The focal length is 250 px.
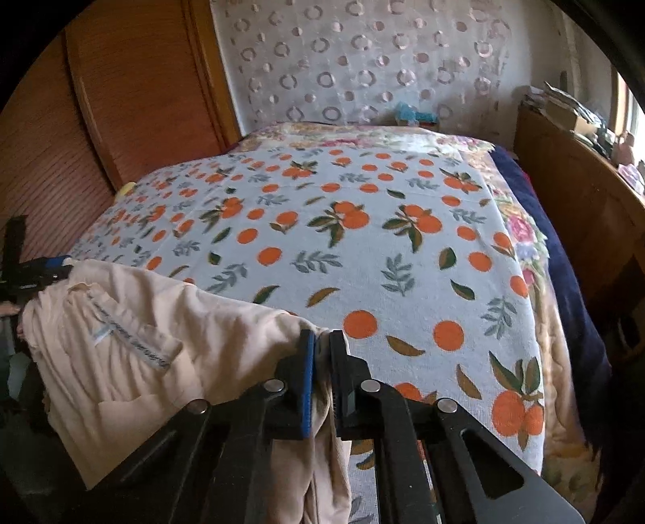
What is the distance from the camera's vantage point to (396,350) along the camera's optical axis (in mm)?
130

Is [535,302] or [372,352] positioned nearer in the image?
[372,352]

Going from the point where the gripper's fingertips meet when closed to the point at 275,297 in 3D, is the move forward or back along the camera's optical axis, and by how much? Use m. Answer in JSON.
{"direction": "forward", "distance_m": 0.037}

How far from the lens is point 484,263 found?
0.159 meters

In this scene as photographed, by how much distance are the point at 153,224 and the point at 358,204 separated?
0.254 metres

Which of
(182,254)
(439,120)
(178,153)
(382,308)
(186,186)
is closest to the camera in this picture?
(382,308)

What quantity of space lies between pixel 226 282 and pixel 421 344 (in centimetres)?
14.2

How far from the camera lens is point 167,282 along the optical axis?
16.3cm

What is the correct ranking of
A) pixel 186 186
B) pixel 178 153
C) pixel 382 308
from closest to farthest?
pixel 382 308, pixel 186 186, pixel 178 153

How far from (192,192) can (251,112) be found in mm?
2056

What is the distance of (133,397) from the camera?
100 millimetres

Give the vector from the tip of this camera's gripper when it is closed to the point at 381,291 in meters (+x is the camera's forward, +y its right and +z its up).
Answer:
(0.028, 0.037, 0.026)

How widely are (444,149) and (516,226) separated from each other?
0.540 metres

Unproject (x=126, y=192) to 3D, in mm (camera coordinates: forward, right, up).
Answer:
(395, -416, 174)

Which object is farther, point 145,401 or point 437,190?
point 437,190

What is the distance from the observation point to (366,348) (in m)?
0.134

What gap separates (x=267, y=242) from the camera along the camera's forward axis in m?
0.206

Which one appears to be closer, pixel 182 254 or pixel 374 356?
pixel 374 356

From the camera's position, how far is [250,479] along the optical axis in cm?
4.1

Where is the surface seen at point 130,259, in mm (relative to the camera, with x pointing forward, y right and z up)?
(227, -219, 17)

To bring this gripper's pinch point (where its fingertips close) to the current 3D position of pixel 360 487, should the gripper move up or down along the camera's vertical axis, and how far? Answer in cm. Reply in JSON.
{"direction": "down", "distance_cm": 6.2}

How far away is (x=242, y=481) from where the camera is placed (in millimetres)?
39

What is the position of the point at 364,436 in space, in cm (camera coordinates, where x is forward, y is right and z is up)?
(6.5, 1.3, -4.9)

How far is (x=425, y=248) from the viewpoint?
0.580ft

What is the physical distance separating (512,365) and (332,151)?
1.050 ft

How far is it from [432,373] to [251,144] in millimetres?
1260

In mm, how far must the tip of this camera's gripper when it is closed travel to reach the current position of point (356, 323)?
26
